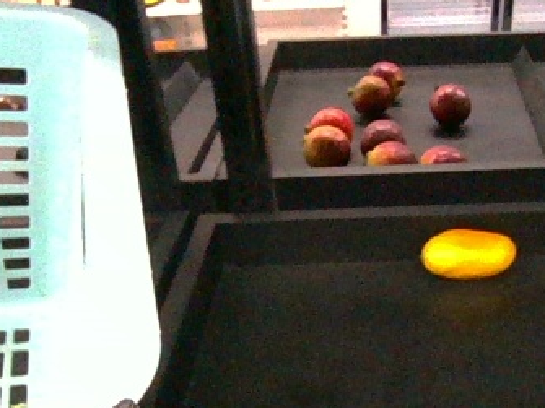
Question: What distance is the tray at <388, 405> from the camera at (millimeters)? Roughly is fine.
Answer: 637

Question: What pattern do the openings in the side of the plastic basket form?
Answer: A grid of rectangular slots

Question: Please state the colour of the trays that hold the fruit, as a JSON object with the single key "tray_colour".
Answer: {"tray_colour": "black"}

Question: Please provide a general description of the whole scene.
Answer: The photo shows black display trays in what appears to be a shop. A single yellow, elongated fruit rests in the nearer tray, and several round, reddish fruits lie in the tray behind it. Part of a pale turquoise plastic basket is visible on the left.

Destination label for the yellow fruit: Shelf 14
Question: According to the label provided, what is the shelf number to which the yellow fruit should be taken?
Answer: Shelf 14

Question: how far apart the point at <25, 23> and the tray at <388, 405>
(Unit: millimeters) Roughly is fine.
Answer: 471

